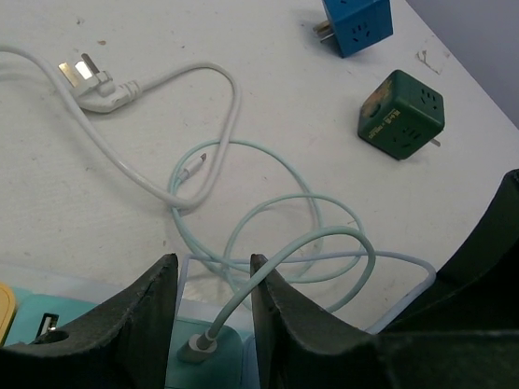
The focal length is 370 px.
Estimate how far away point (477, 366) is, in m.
0.032
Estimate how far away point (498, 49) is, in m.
0.561
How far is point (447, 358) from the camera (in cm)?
3.3
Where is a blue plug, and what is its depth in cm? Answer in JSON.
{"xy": [356, 1], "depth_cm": 38.0}
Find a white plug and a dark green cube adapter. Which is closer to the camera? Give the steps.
White plug: at (94, 91), depth ≈ 24.7 cm
Dark green cube adapter: at (401, 118), depth ≈ 33.0 cm
Compare the depths: 24.7 < 33.0
Closer: white plug
